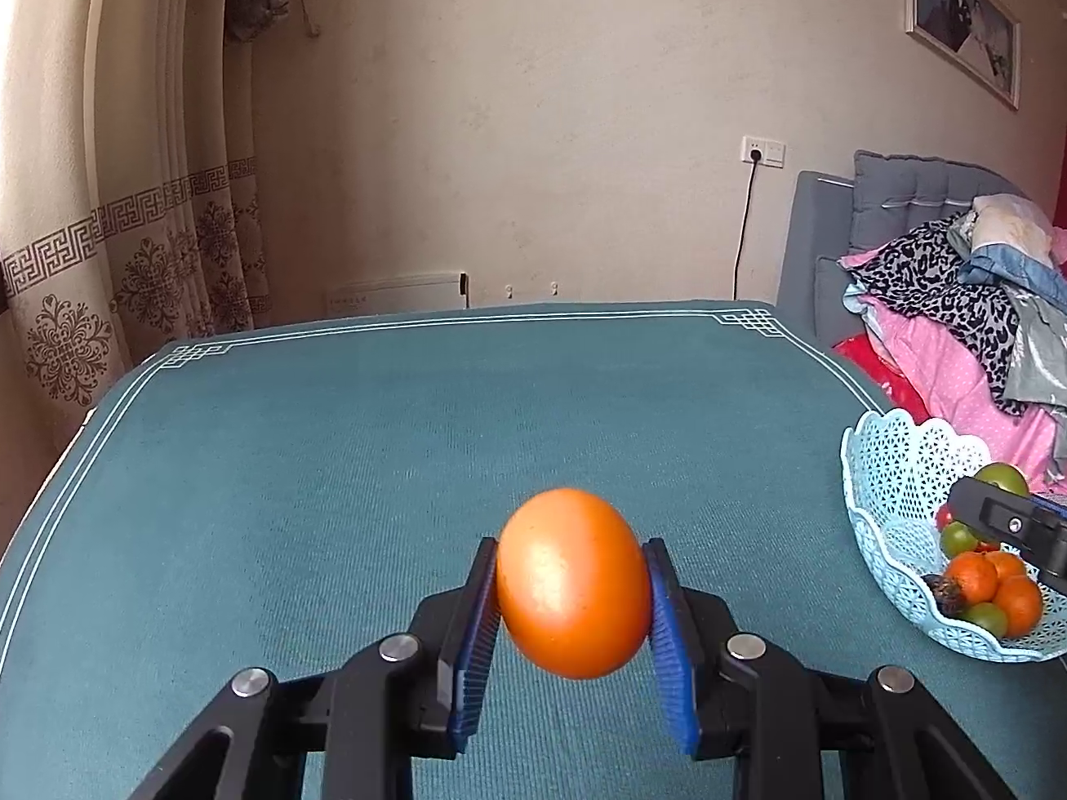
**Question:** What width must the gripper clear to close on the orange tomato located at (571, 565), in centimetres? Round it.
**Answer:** 3 cm

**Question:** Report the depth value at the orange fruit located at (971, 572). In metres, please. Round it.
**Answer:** Somewhere near 0.22 m.

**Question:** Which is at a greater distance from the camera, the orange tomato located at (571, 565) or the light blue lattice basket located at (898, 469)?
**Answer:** That's the light blue lattice basket.

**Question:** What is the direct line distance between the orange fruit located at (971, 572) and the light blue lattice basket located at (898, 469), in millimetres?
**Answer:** It's about 109 mm.

